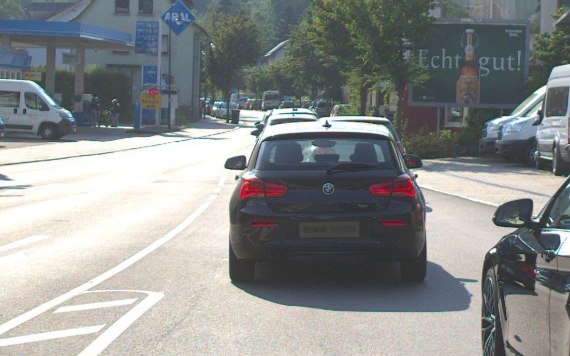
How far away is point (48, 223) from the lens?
2374cm

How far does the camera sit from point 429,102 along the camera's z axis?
56.7m

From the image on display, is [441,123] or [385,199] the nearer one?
[385,199]

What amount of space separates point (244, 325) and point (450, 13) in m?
50.8

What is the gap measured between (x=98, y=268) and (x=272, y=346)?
19.6 feet

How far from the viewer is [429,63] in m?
56.8

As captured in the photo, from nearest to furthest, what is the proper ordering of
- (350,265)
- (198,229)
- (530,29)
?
(350,265) → (198,229) → (530,29)

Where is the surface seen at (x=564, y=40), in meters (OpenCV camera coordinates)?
(8.99, -4.41, 56.80)

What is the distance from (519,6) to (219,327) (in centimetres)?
5122

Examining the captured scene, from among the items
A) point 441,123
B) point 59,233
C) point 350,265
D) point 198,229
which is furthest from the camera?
point 441,123

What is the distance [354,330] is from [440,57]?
4479cm

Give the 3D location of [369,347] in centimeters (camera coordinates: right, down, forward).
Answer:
(56, 111, 1166)

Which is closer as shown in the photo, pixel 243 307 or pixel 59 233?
pixel 243 307

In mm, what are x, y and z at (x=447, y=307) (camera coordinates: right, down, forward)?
(1280, 1012, 13990)

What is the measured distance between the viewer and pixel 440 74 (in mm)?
56753

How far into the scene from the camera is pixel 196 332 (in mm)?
12342

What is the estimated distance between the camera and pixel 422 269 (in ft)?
50.2

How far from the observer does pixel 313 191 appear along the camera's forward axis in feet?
49.3

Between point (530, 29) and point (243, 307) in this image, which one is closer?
point (243, 307)

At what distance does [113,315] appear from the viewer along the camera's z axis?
1347 cm

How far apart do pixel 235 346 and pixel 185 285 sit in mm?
4172

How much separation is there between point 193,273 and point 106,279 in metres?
1.05

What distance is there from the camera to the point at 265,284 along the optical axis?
615 inches
